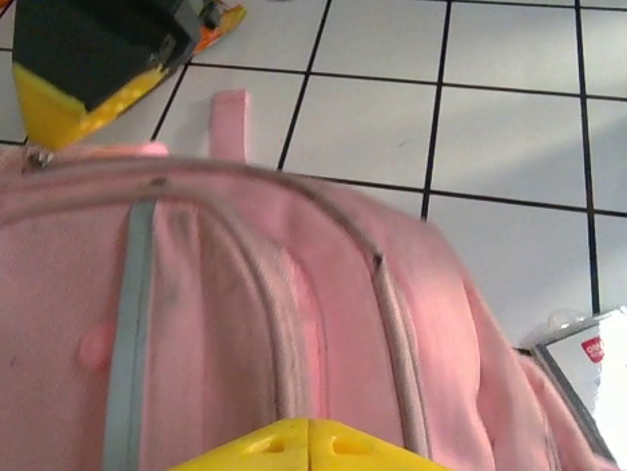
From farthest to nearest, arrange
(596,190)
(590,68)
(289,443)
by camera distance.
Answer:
(590,68), (596,190), (289,443)

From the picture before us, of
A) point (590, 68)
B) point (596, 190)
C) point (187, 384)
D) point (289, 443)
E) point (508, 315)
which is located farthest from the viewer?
point (590, 68)

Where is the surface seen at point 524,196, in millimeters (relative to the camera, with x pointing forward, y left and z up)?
(342, -135, 25)

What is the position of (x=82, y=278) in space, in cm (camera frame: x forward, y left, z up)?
(17.4, 7.8, -1.5)

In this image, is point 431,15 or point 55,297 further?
point 431,15

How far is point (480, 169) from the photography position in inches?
14.00

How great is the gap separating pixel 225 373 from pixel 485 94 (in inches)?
12.61

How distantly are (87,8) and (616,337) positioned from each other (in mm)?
302

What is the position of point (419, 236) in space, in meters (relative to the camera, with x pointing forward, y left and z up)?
(0.197, -0.039, 0.000)

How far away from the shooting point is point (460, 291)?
0.195m

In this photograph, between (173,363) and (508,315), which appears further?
(508,315)

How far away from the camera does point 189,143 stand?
0.385 metres

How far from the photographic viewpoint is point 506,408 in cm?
18.1

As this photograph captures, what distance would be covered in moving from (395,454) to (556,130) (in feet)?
1.137

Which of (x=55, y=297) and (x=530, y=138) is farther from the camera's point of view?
(x=530, y=138)

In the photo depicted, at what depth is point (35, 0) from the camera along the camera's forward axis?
206 mm

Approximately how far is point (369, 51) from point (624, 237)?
0.229 metres

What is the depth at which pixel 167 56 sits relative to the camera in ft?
0.783

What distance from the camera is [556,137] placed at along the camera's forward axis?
366 millimetres

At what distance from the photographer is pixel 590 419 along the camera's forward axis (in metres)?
0.261

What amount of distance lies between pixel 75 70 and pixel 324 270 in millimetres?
135

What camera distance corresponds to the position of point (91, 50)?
21.2 cm
